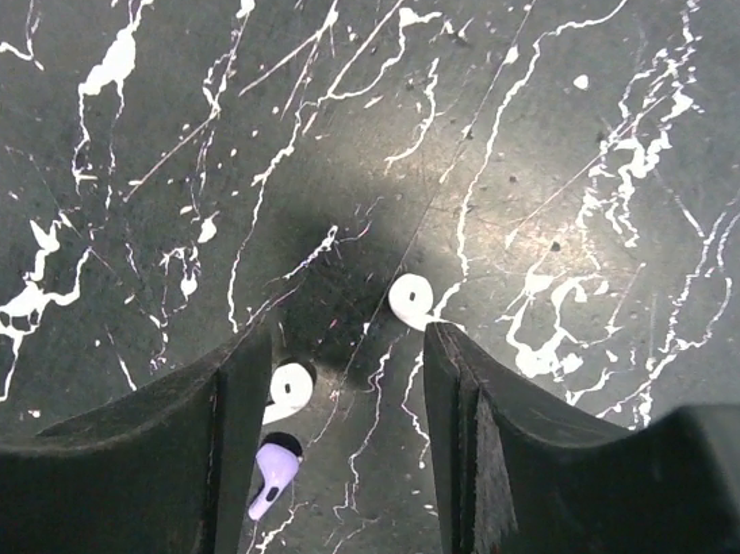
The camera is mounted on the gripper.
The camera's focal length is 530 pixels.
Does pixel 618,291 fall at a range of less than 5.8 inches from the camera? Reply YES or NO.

NO

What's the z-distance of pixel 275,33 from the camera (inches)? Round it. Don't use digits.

Seven inches

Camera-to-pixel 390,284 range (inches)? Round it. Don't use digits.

Eight inches

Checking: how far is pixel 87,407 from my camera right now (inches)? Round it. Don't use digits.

Eight inches

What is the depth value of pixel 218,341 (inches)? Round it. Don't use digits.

Eight inches

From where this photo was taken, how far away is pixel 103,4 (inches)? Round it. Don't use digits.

Seven inches

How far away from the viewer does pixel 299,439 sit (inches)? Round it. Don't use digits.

Eight inches

